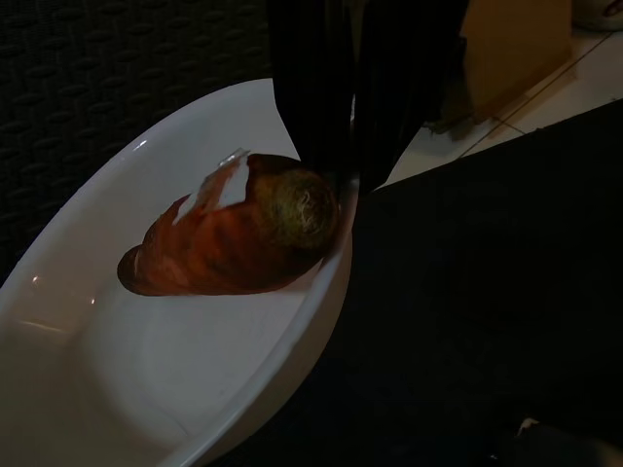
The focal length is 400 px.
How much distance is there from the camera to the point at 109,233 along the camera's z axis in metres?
0.191

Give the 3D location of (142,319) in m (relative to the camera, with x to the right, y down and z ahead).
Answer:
(-0.073, 0.039, 0.171)

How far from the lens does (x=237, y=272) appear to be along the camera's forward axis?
0.298 feet

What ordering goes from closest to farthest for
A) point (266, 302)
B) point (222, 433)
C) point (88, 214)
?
1. point (222, 433)
2. point (266, 302)
3. point (88, 214)

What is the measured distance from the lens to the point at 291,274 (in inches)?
3.49

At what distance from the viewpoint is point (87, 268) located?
18.8 centimetres

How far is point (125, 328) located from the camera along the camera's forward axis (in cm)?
17.3

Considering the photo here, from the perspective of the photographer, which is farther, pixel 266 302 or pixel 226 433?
pixel 266 302

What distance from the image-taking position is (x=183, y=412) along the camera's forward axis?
13.8cm

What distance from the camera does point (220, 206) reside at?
0.089 meters

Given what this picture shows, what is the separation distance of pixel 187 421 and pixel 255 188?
0.313 feet

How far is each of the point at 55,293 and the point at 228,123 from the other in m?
0.111

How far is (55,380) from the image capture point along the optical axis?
0.159 metres

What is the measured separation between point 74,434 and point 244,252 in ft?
0.366

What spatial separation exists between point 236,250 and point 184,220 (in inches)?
0.87

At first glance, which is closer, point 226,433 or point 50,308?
point 226,433

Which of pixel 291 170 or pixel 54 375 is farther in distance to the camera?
pixel 54 375

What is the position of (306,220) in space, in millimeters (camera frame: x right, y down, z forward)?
(-1, -2, 80)

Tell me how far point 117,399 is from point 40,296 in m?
0.064

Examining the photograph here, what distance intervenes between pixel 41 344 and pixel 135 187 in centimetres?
7.9

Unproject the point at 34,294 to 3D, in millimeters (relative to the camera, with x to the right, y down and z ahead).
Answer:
(-124, 29, 176)

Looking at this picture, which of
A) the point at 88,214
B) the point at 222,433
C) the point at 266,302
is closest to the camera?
the point at 222,433

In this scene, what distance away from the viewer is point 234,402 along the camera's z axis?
7.9 cm
